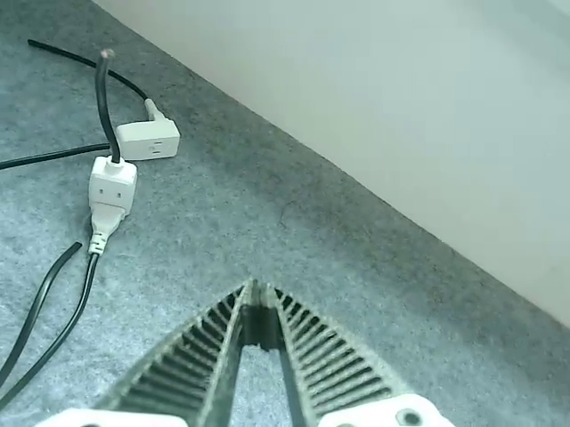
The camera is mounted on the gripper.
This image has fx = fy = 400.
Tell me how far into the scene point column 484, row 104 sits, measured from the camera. 36.3 cm
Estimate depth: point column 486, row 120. 37.1 cm
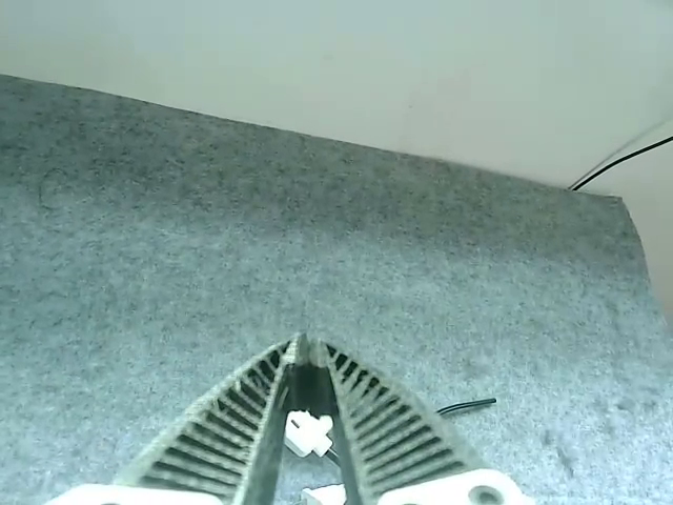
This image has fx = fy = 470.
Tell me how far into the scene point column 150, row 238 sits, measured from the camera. 34.3 cm
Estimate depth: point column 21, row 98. 36.3 cm
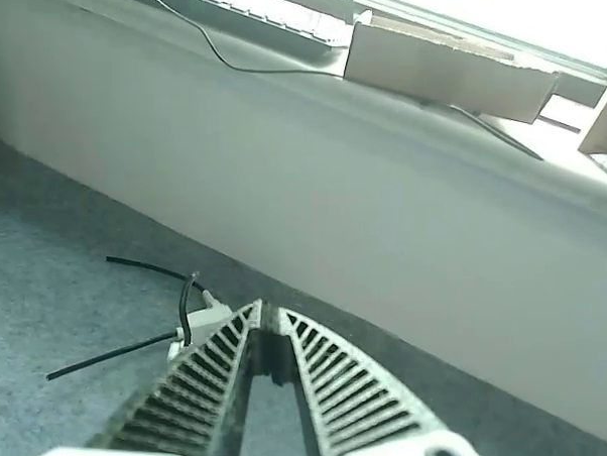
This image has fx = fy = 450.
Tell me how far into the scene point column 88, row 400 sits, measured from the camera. 36.8 cm
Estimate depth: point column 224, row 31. 47.4 cm
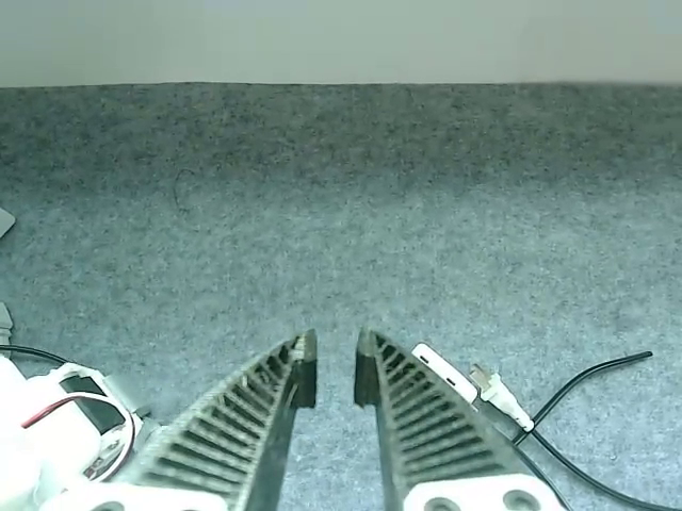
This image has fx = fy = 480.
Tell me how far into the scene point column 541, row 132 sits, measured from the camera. 40.4 cm
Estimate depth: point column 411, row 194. 37.6 cm
